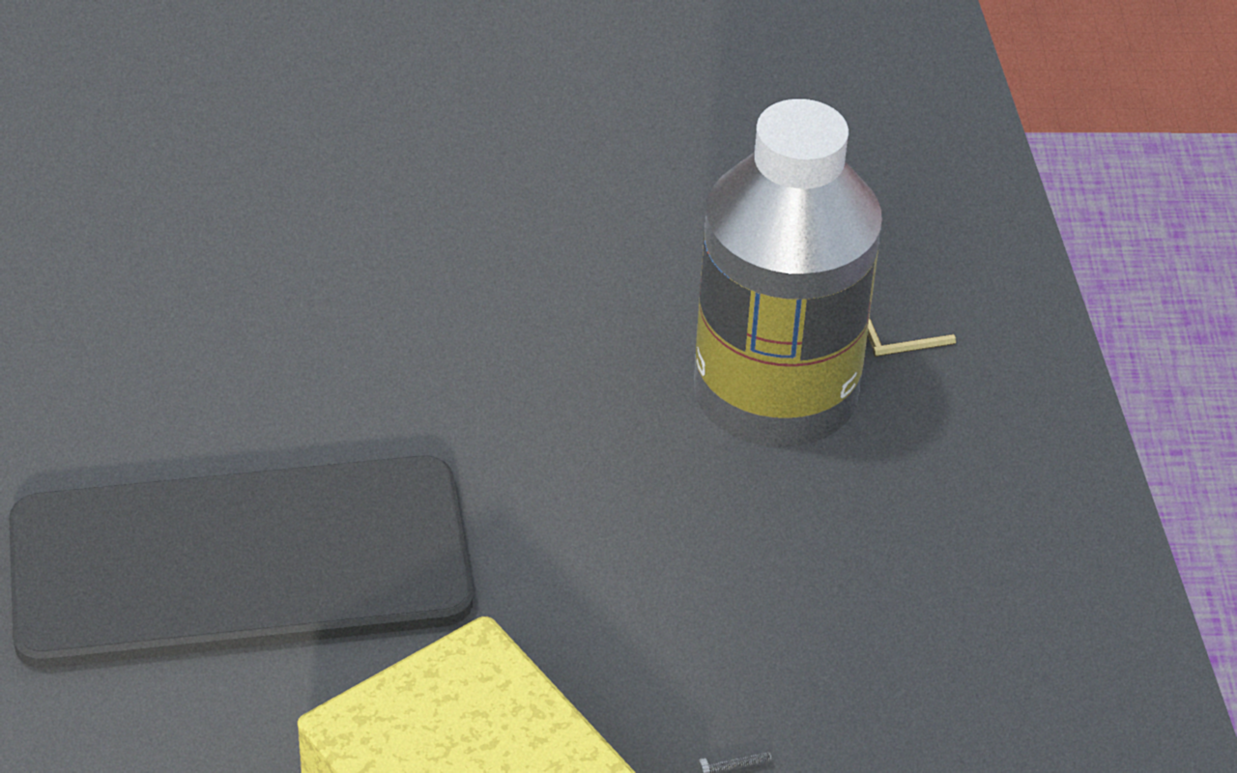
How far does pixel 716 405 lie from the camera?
1.057m

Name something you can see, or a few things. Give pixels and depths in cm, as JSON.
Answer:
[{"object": "bolt", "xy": [732, 763], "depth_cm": 95.4}]

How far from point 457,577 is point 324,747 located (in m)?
0.104

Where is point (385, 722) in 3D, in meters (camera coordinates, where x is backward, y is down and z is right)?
(-0.920, 0.103, -0.071)

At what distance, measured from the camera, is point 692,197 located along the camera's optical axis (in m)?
1.146

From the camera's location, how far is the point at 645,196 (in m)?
1.146

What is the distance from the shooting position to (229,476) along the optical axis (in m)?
1.028

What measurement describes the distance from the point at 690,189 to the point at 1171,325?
18.9 centimetres

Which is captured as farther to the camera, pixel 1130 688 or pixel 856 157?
pixel 856 157

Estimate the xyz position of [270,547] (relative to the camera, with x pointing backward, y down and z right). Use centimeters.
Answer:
(-100.6, 5.4, -11.7)

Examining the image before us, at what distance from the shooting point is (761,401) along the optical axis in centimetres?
104.2

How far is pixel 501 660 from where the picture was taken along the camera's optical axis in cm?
93.8

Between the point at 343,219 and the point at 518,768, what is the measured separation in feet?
0.963

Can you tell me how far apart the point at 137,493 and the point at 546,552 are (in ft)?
0.460

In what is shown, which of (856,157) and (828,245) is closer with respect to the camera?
(828,245)

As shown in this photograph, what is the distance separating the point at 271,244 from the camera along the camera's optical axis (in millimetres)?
1120

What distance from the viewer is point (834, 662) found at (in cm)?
99.1

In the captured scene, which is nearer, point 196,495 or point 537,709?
point 537,709
